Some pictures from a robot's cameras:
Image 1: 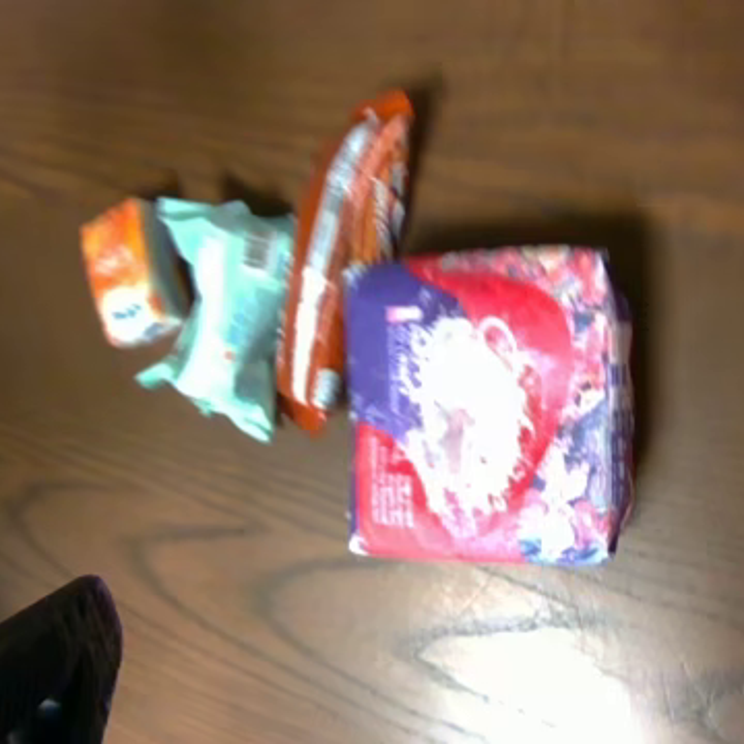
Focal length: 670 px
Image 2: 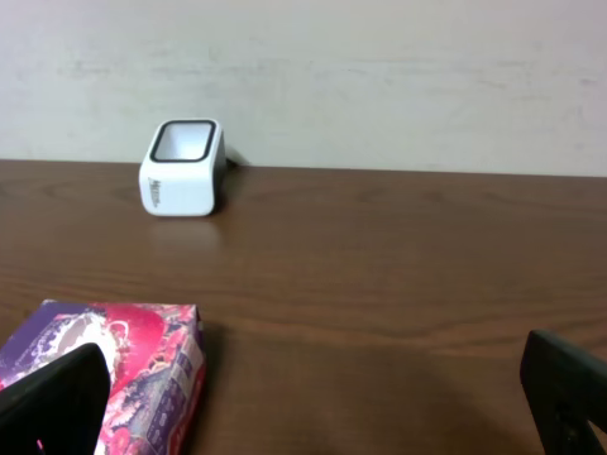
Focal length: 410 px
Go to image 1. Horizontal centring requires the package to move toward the left.
